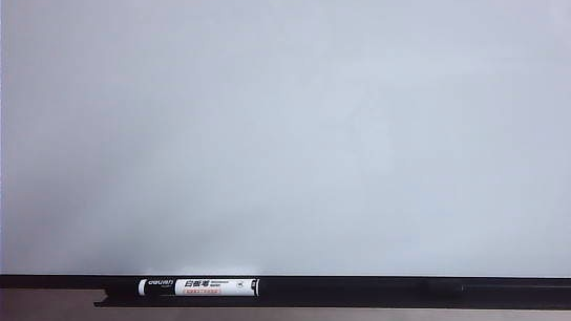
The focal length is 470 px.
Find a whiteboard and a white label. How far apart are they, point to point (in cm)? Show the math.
Whiteboard: pixel (379, 107), depth ≈ 37.4 cm
White label: pixel (227, 286), depth ≈ 43.0 cm
Offset across the image ≈ 20.2 cm
Depth offset = 43.0 - 37.4 = 5.6 cm
Straight-line distance = sqrt(offset across the image^2 + depth offset^2) = sqrt(20.2^2 + 5.6^2) = 21.0 cm
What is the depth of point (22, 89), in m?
0.39
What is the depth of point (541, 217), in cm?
41.0
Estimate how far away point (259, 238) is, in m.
0.43
